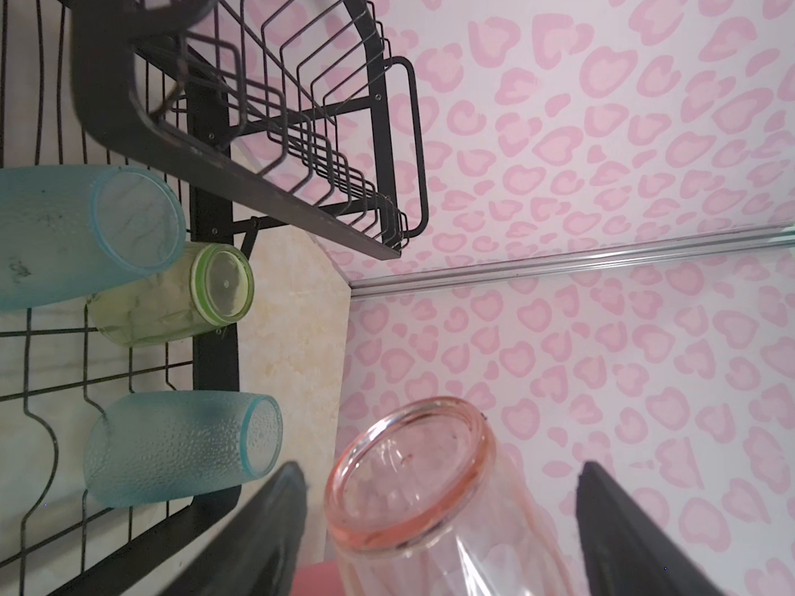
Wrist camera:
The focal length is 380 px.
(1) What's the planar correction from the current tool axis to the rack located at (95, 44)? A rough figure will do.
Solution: left 9 centimeters / up 9 centimeters
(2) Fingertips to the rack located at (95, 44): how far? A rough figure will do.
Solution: 13 centimeters
